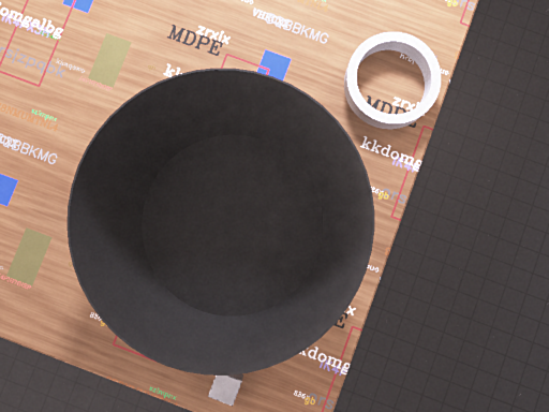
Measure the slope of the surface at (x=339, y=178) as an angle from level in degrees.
73°
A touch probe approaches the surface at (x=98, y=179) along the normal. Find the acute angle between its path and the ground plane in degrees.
11°
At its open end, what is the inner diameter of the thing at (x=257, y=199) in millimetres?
245 mm
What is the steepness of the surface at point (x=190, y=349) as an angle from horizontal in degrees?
78°
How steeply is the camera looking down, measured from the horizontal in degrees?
85°
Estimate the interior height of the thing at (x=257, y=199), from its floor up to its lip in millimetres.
112 mm
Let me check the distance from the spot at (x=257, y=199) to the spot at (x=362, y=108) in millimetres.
140 mm
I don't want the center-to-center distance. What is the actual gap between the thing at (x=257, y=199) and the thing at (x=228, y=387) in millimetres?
35 mm
